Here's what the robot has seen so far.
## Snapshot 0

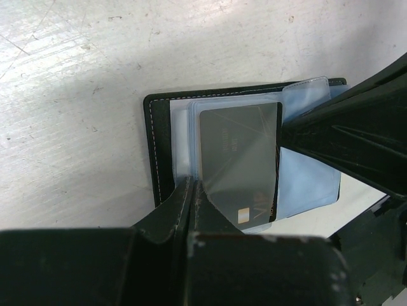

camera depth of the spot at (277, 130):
0.164 m
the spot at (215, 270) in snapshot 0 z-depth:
0.031 m
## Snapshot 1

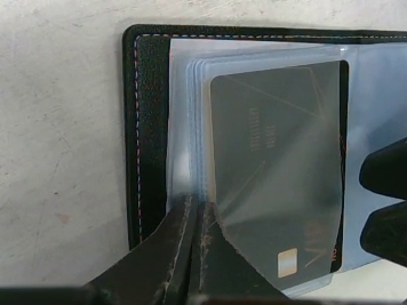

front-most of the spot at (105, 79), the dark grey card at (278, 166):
The spot at (105, 79)
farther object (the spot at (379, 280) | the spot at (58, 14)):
The spot at (379, 280)
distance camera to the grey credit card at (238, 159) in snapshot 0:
0.157 m
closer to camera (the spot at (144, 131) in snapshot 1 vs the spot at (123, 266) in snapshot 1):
The spot at (123, 266) in snapshot 1
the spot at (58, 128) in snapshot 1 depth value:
0.131 m
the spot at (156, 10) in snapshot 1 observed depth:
0.140 m
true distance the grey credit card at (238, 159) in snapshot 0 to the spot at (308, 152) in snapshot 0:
0.046 m
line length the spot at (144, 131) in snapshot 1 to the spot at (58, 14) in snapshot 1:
0.041 m
